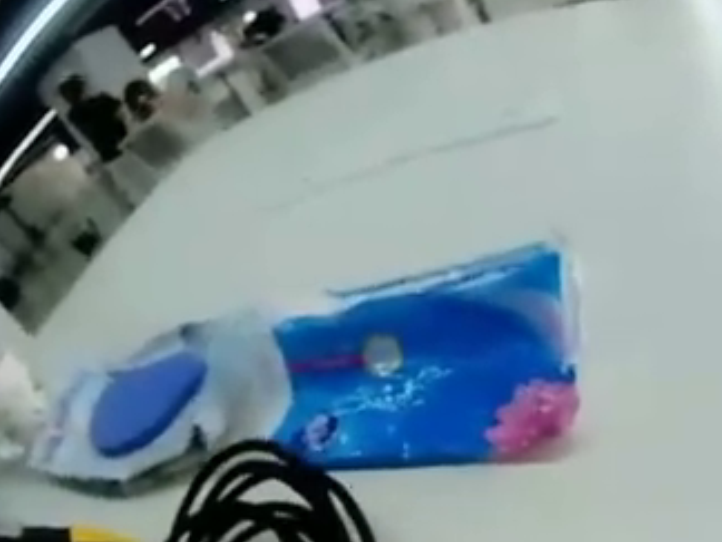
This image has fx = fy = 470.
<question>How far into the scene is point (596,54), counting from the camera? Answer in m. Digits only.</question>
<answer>0.443</answer>
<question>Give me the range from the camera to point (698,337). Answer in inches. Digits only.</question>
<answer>5.8</answer>
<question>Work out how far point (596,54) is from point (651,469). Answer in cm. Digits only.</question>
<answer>47.9</answer>
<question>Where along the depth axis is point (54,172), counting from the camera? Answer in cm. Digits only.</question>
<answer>350.7</answer>
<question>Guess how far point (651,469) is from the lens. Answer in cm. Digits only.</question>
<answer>11.9</answer>
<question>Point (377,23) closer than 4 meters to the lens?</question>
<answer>Yes.</answer>
